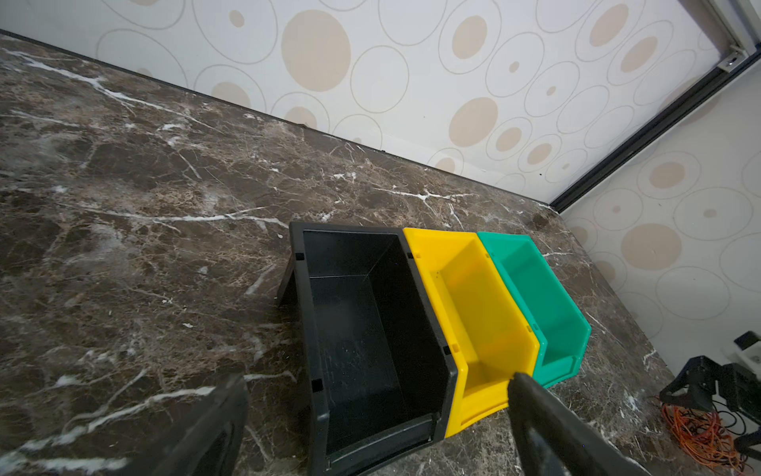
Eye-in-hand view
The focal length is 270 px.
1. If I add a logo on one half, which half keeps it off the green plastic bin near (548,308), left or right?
Left.
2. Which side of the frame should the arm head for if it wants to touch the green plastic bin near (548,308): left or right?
Right.
